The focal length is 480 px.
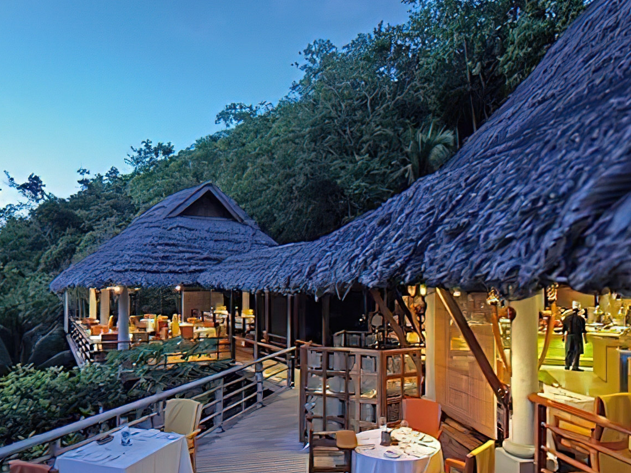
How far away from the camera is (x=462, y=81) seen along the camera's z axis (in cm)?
1671

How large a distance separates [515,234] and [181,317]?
20.7 meters

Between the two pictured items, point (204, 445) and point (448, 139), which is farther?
point (448, 139)

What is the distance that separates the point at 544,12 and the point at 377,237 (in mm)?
13017

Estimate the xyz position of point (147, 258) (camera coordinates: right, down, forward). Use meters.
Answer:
(-4.67, 0.64, 13.36)

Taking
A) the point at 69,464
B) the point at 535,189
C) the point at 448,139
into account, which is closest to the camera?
the point at 535,189

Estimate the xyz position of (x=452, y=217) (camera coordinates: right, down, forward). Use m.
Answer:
(1.01, -0.14, 3.52)

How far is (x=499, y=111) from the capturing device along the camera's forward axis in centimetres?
742

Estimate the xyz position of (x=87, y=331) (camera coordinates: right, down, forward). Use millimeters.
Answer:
(-7397, 3123, 15551)

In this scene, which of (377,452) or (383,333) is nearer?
(377,452)

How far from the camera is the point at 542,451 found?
506 centimetres

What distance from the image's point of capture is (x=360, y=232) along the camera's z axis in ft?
17.5

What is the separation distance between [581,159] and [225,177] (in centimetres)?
2073

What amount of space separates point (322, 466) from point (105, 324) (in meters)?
15.5

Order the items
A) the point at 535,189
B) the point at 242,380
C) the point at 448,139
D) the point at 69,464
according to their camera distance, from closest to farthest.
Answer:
the point at 535,189 < the point at 69,464 < the point at 242,380 < the point at 448,139

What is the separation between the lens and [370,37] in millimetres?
18601

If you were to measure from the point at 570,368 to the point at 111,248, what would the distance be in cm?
1288

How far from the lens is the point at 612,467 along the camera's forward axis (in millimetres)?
5111

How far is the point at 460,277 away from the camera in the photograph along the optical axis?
2968mm

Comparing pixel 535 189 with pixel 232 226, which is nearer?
pixel 535 189

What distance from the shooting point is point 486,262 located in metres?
2.76

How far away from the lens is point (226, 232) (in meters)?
15.9

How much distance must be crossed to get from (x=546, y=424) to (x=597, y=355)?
710 cm
